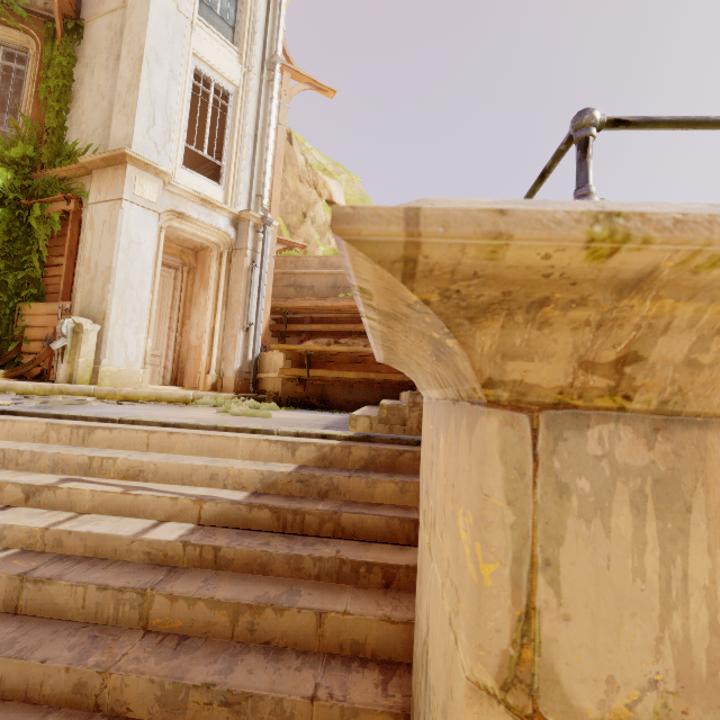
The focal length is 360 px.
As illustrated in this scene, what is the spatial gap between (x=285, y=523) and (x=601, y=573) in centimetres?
232

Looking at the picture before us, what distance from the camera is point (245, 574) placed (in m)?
2.25

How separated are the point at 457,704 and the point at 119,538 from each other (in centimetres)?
243

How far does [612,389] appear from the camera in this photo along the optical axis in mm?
608

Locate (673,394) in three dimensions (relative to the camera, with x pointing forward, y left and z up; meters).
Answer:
(0.60, -0.52, -0.06)

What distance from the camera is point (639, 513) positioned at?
1.99 feet

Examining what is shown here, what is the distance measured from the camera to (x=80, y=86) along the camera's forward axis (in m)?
8.22

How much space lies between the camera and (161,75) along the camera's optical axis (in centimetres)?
762

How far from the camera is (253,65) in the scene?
9.48 metres

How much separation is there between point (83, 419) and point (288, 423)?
6.68 ft

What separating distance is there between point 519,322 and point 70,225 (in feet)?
32.0

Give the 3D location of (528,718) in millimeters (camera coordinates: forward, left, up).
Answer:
(592, -276, -589)

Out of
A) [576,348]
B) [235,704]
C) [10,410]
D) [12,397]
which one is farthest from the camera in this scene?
[12,397]

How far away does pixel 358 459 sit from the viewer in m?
3.15

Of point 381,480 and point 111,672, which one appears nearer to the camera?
point 111,672

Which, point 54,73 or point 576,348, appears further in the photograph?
point 54,73

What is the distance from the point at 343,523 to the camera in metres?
2.53

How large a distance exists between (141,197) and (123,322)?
8.28 feet

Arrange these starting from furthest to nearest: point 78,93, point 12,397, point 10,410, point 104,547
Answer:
point 78,93 > point 12,397 > point 10,410 > point 104,547

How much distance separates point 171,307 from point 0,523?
8.93m

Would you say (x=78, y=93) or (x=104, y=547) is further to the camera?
(x=78, y=93)

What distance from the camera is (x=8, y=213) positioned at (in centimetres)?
776

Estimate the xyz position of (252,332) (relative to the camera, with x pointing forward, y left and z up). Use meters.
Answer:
(9.09, 2.71, 0.70)
